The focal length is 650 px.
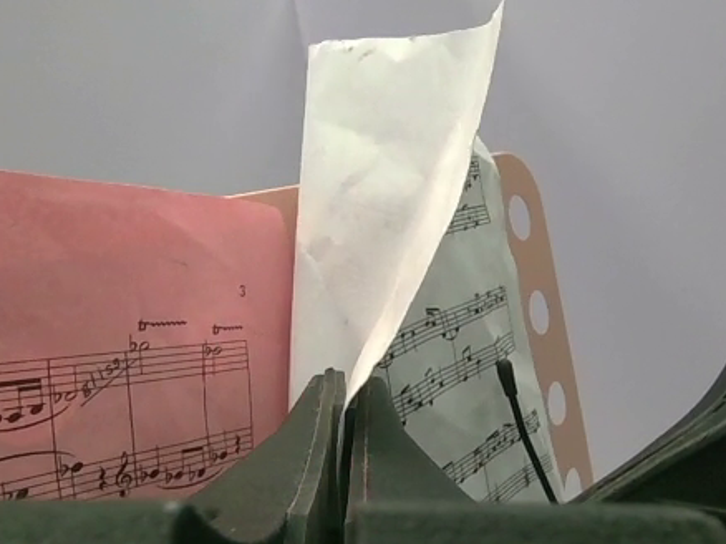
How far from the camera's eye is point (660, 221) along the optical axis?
1.917ft

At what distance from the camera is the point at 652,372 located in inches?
24.43

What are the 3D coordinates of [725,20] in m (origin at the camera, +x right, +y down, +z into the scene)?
(0.290, -0.201, 0.520)

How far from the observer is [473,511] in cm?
3.4

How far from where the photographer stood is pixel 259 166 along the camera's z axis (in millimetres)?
737

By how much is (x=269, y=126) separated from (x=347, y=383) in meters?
0.640

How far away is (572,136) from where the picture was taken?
24.14 inches

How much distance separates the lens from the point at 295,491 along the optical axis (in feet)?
0.266

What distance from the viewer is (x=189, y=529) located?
0.125ft

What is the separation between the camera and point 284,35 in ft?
2.531

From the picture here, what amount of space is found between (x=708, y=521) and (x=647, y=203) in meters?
0.608

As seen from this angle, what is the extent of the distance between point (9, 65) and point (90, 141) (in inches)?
3.40

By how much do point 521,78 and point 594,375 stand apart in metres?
0.304

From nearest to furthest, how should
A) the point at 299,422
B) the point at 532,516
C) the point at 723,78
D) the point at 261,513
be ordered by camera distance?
1. the point at 532,516
2. the point at 261,513
3. the point at 299,422
4. the point at 723,78

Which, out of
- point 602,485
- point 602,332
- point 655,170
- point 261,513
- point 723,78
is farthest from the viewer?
point 602,332

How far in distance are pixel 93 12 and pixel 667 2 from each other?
0.508 m

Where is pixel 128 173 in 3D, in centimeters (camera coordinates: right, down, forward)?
(-22.4, -9.4, 63.2)

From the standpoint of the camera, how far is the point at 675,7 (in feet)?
1.768

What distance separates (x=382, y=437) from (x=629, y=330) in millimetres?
584

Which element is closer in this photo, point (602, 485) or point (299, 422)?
point (299, 422)

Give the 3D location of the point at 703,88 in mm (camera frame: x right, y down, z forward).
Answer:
(284, -152, 539)

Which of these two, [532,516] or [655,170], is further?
[655,170]

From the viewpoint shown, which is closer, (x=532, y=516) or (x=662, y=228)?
(x=532, y=516)
